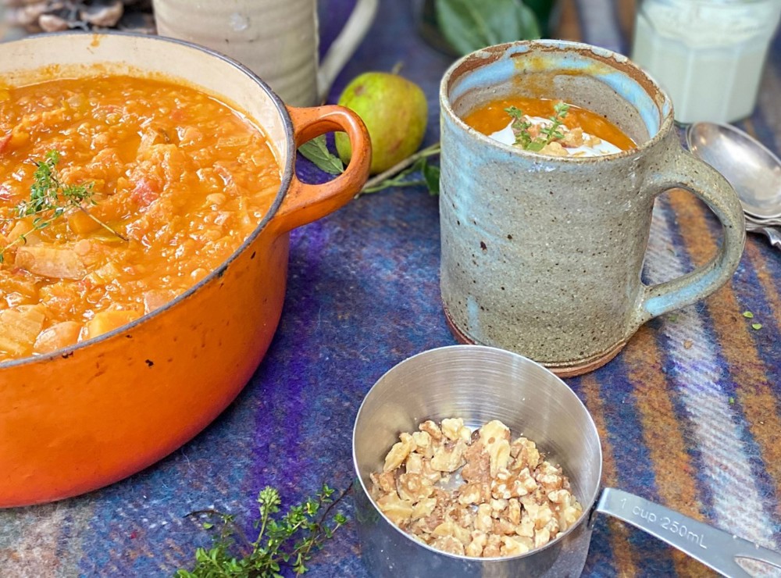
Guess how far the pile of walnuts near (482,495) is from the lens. 44 centimetres.
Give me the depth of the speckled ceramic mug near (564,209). 44 centimetres.
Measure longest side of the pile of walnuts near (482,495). 8 centimetres.
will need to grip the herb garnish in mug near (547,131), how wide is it 2 centimetres.
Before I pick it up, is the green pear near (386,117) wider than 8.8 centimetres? No.
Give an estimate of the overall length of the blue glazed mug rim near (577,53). 9 centimetres.
